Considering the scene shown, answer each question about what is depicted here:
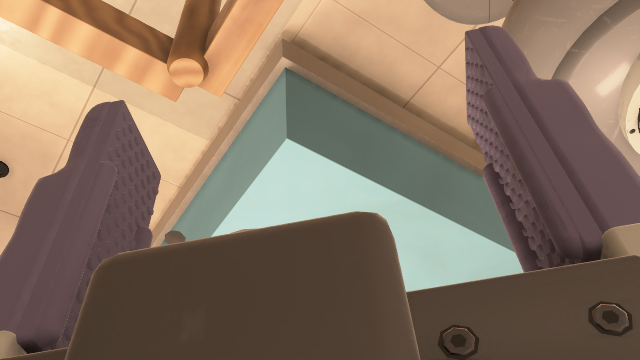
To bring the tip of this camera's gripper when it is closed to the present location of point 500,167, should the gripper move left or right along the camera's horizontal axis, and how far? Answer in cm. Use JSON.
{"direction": "right", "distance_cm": 4.7}

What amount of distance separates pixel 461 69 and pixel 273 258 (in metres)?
1.673

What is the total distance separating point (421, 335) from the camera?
0.227 ft

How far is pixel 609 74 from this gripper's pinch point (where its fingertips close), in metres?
0.480

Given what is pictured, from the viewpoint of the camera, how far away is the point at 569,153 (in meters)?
0.102

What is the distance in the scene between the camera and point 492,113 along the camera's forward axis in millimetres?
119

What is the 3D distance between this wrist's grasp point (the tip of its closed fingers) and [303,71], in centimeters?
128.1

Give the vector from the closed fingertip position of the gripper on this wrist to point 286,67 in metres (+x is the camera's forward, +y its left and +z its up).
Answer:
(1.245, 0.078, 0.259)

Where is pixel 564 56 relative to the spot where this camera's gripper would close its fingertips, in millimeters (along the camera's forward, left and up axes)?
(396, -244, 101)

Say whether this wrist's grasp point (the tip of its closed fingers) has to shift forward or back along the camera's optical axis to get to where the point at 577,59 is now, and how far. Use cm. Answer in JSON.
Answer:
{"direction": "forward", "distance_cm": 38.9}

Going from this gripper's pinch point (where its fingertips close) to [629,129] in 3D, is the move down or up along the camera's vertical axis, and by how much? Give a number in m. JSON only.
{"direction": "up", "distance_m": 0.029}

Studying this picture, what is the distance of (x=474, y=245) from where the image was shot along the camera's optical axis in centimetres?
142.2

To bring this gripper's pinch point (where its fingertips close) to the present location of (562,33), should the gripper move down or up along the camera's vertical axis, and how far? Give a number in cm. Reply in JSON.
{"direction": "up", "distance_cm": 12.3}

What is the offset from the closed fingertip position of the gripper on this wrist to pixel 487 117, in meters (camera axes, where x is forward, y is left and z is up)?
(-0.022, -0.045, -0.005)

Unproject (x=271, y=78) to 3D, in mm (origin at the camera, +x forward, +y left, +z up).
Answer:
(1420, 122, 255)

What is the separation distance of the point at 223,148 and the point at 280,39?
1.105 ft

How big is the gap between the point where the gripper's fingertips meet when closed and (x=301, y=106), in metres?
1.160

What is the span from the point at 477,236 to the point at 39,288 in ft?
4.514

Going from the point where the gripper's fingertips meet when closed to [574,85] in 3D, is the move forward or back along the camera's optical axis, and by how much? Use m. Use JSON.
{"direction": "forward", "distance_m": 0.401}

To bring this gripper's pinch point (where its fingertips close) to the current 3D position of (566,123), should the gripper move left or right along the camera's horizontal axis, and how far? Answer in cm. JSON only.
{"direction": "right", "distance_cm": 5.3}
